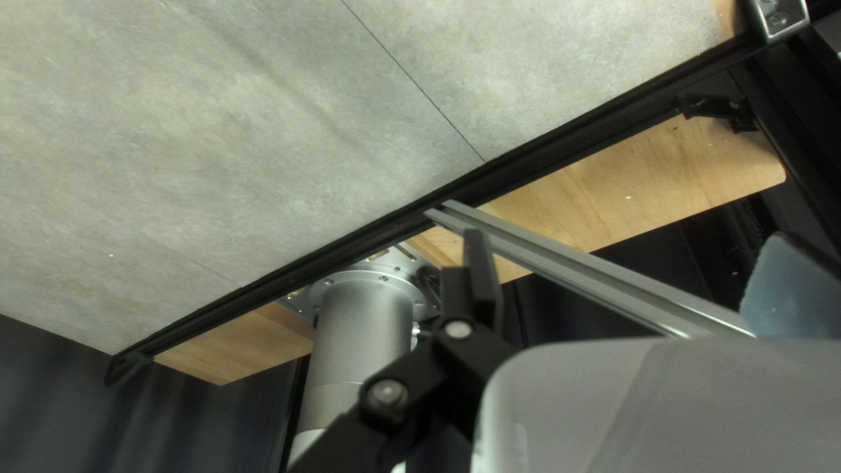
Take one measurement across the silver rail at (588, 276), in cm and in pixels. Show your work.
True span ≈ 2.2 cm
Edges: (582, 295), (597, 256)
Span in pixels = √((597 − 582)² + (295 − 256)²) = 42 px
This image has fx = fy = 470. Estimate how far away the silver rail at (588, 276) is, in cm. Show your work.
Distance from the camera = focal length × true span / span in pixels = 470 × 2.2 / 42 = 24.6 cm
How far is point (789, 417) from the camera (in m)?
0.067
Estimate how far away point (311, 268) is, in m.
0.451
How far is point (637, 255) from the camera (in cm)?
54.9
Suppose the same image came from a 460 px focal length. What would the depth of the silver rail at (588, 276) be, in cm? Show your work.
Distance from the camera = focal length × true span / span in pixels = 460 × 2.2 / 42 = 24.1 cm
